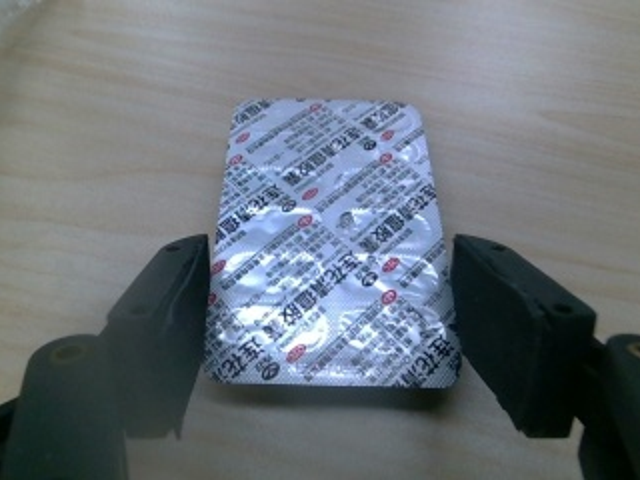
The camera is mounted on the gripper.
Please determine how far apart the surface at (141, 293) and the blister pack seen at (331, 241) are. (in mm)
roughly 39 mm

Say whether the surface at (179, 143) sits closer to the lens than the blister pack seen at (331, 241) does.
nope

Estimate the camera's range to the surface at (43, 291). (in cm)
Close to 11.5 cm.

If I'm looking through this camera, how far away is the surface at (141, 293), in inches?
2.8 in, roughly.

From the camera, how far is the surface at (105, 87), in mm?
I'd estimate 151 mm.

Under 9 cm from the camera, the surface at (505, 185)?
nope

